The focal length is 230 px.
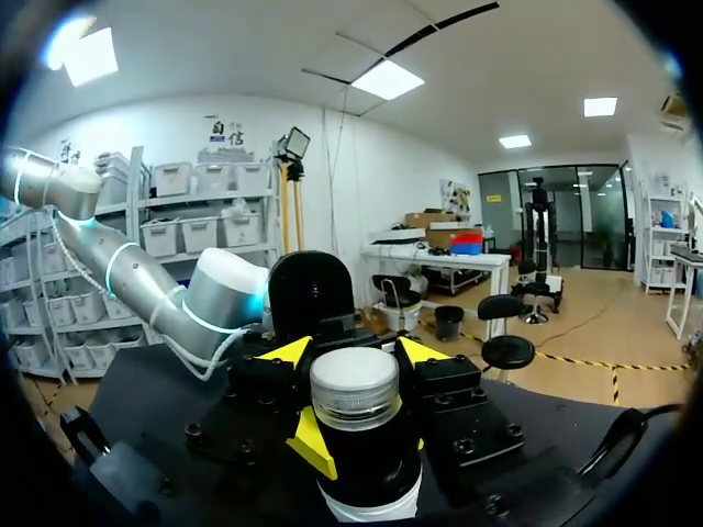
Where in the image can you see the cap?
(354, 384)

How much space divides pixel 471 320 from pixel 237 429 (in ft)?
8.093

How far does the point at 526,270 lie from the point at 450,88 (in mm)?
2156

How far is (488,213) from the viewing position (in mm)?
4593

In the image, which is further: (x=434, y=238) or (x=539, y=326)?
(x=434, y=238)

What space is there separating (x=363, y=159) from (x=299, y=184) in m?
0.925

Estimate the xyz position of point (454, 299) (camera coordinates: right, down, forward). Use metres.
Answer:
(1.252, 0.473, 2.809)

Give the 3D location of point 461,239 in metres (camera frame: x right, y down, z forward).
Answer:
(0.916, -0.203, 1.893)

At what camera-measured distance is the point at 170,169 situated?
3.624 ft

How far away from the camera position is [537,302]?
2.191 m

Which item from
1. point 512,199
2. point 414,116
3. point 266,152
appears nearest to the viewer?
point 266,152

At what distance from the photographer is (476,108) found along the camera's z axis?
7.177 feet

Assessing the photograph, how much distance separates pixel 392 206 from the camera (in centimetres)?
297.6

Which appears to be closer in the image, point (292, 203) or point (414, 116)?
point (292, 203)

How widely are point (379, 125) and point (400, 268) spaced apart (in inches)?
77.36

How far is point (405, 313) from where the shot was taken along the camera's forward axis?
6.537ft

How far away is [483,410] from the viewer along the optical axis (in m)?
0.063

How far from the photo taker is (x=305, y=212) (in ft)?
7.438
